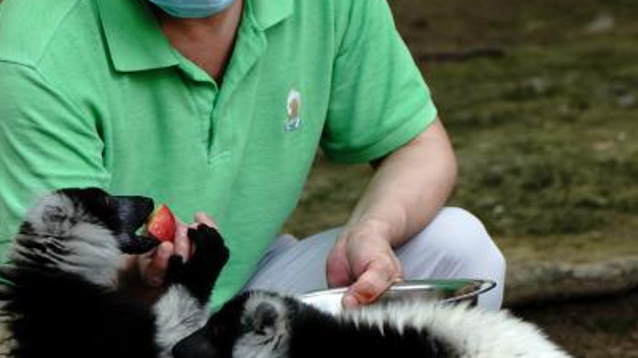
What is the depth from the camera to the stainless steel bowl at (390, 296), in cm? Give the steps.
Opposite edges: (301, 299), (494, 289)
Actual size across the view ≈ 35.4 cm
Apparent size = sqrt((494 - 301)^2 + (299 - 289)^2) = 193 px
Focal length ≈ 4230 px
Distance = focal length * actual size / apparent size = 4230 * 35.4 / 193 = 775.9 cm
